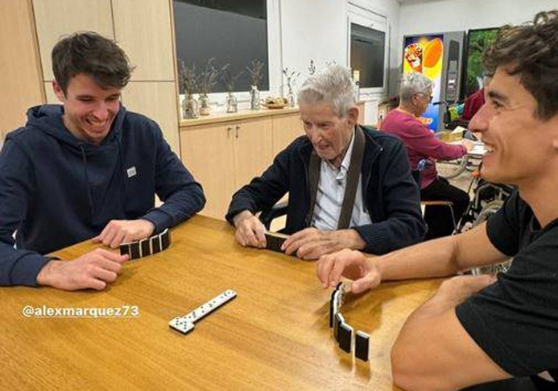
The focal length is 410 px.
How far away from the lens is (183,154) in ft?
10.9

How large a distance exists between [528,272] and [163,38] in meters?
3.02

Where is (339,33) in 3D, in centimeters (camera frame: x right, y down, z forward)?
(91, -243, 612)

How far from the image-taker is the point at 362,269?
1035 millimetres

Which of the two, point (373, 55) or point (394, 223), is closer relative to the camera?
point (394, 223)

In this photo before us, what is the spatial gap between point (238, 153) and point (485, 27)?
5881 millimetres

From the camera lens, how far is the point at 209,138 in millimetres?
3520

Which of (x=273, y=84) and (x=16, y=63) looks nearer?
(x=16, y=63)

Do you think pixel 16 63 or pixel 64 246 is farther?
pixel 16 63

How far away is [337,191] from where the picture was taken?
1.72m

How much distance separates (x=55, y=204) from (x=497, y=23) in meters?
8.01

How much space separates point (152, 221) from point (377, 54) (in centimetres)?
712

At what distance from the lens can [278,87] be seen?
5023mm

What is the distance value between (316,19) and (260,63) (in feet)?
4.77

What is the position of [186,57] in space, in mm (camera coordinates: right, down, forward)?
(-873, -1301, 3826)

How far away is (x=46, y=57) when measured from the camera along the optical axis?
7.79ft

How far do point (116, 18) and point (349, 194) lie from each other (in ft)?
7.06

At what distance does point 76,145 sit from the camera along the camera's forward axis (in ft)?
4.91

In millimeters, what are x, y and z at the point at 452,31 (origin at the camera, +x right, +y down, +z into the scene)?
(3189, -3009, 7469)

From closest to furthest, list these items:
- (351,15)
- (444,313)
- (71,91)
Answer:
(444,313)
(71,91)
(351,15)

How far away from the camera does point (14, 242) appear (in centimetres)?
129

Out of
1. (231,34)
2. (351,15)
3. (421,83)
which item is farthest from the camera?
(351,15)

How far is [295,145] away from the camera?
181 cm
